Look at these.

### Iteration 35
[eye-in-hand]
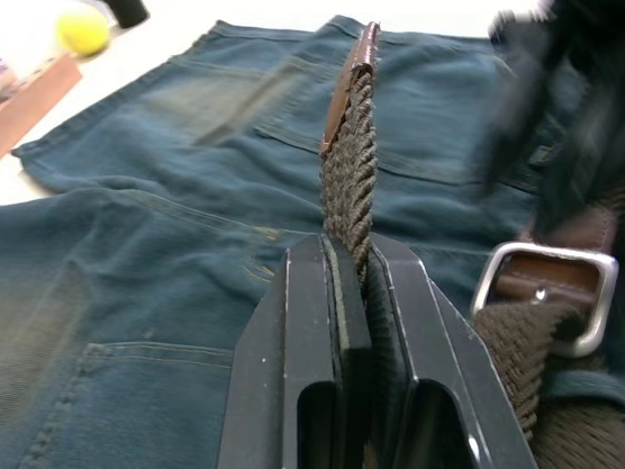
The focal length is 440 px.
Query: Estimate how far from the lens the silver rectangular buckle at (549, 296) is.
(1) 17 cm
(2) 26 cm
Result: 1
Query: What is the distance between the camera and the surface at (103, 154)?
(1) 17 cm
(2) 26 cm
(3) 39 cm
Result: 3
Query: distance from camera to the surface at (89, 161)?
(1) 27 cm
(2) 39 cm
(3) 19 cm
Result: 2

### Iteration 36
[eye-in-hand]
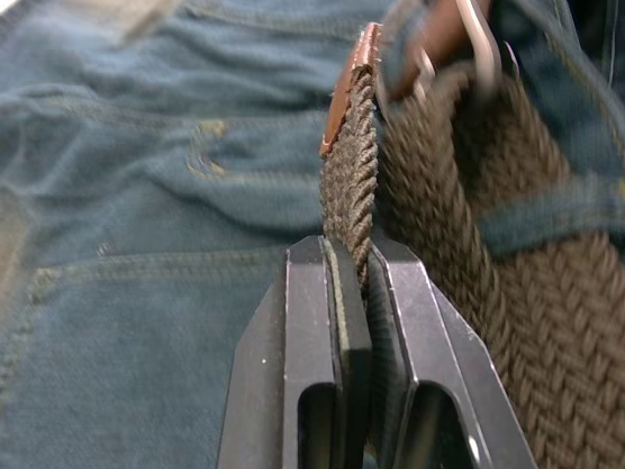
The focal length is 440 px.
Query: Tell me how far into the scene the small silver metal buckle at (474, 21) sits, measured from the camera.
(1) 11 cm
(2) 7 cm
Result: 1
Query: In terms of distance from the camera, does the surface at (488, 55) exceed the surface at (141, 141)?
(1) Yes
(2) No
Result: 2
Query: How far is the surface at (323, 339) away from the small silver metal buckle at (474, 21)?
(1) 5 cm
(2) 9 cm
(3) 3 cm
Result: 2
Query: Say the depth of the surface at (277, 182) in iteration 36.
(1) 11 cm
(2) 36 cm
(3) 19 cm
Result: 3
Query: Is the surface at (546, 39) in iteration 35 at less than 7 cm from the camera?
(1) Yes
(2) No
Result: 2
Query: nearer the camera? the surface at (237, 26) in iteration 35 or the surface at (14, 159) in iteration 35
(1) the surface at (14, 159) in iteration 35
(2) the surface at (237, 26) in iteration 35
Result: 1
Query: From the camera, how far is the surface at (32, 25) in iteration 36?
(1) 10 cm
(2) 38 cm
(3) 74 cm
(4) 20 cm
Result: 2
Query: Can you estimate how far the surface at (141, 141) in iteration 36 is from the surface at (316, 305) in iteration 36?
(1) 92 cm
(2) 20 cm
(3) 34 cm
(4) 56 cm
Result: 2
